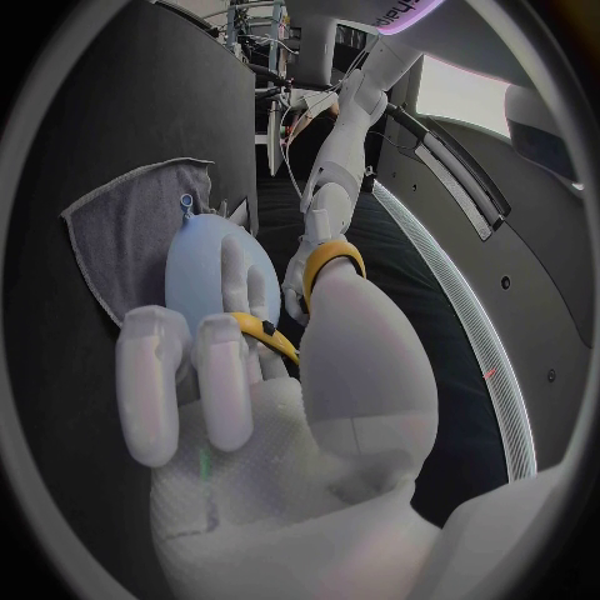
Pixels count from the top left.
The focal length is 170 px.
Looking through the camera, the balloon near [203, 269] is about 6.3 inches away.
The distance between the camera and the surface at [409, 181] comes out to 66.4 inches.
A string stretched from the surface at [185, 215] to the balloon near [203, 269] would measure 2.2 inches.
